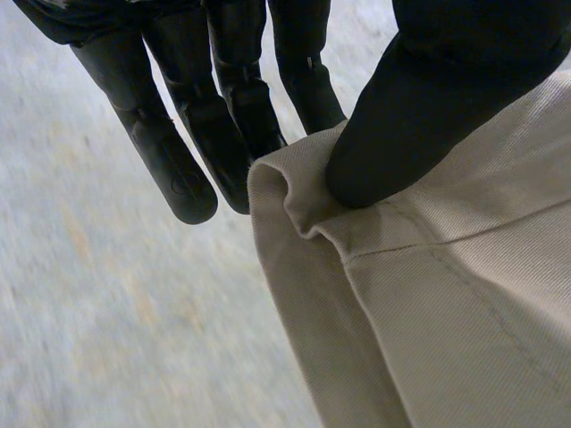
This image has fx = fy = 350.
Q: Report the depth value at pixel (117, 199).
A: ~563 mm
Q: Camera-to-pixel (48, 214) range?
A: ~550 mm
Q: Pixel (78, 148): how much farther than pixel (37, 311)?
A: ~85 mm
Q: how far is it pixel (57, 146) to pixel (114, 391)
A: ~406 mm
